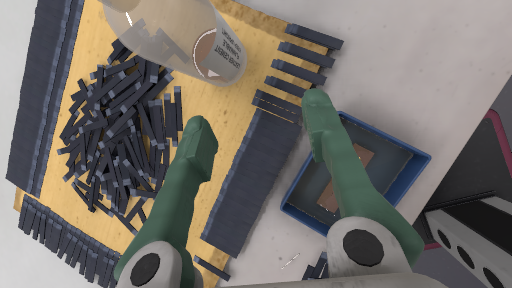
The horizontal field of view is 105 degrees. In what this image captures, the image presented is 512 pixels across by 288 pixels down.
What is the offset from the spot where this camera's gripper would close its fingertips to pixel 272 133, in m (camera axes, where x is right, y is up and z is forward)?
(0.020, -0.002, 0.107)

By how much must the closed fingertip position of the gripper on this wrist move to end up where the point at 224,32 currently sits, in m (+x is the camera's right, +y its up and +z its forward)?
(-0.026, 0.078, 0.028)

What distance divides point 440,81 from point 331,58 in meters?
0.11

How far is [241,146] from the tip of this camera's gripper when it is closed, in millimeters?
121

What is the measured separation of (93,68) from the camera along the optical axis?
288mm

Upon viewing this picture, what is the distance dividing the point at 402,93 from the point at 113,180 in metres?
0.40

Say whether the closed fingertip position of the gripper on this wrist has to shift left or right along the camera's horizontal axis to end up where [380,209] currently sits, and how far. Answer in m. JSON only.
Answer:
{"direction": "right", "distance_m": 0.037}

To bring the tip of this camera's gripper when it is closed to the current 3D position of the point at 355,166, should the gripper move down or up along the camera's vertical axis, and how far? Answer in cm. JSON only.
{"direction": "down", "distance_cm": 2.3}

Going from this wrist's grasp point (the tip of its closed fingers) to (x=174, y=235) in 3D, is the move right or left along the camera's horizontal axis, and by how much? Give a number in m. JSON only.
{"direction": "left", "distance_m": 0.033}

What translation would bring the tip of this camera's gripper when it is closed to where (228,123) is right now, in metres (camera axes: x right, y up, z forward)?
(-0.036, 0.012, 0.119)

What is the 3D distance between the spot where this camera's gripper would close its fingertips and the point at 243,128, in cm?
11.7

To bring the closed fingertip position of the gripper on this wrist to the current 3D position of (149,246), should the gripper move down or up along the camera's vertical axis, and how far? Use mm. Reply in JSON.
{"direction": "down", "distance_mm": 49}

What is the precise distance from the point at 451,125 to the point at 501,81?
5.7cm

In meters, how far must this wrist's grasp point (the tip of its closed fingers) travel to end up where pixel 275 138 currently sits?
0.11

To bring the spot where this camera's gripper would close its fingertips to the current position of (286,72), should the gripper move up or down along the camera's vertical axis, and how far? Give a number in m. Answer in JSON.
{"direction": "up", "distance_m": 0.069}

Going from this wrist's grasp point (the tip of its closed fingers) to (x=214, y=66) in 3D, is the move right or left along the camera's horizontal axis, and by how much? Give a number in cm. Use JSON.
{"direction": "left", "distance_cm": 3.7}

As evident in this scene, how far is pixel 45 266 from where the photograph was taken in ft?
1.25

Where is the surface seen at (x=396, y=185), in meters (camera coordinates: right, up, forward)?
(0.154, -0.045, 0.216)

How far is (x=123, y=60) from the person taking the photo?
27.4cm

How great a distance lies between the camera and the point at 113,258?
32.6 centimetres
